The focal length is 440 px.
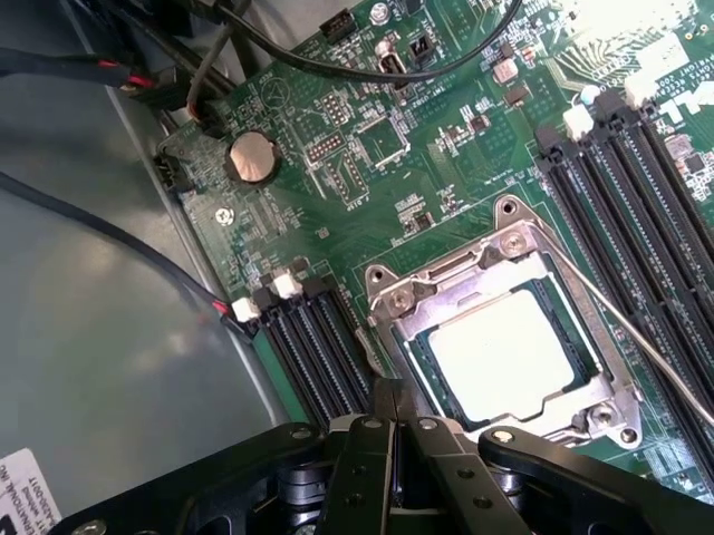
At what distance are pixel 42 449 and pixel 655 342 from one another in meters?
0.184

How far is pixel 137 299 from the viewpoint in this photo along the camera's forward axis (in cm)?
14.7

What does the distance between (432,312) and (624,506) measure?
96 mm

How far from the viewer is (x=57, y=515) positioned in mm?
94

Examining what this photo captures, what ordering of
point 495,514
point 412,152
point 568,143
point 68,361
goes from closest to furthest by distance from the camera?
point 495,514 → point 68,361 → point 568,143 → point 412,152

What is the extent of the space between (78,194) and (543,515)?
0.160 metres

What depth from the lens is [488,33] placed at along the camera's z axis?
0.159 metres

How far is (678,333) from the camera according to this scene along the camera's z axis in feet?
0.491

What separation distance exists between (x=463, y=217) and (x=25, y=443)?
146 mm

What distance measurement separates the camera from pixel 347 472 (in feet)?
0.272

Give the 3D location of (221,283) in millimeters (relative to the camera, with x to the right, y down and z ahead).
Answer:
(-59, 5, 192)

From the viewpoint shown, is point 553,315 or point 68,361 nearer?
point 68,361

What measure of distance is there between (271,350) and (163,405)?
0.057 meters

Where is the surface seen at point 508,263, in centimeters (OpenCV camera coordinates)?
(5.4, -0.3, 15.6)

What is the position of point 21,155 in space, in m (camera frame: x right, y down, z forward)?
(-0.099, -0.035, 0.128)

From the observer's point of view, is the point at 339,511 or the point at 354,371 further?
the point at 354,371

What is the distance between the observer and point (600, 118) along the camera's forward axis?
0.456 ft

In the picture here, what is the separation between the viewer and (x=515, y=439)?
0.332ft

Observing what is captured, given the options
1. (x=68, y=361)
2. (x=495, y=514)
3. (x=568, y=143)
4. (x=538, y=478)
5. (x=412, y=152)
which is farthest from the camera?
(x=412, y=152)

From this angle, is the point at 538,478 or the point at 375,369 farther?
the point at 375,369

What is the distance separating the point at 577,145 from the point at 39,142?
17.3 centimetres

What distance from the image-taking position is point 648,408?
15.7 centimetres

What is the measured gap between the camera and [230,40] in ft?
0.647
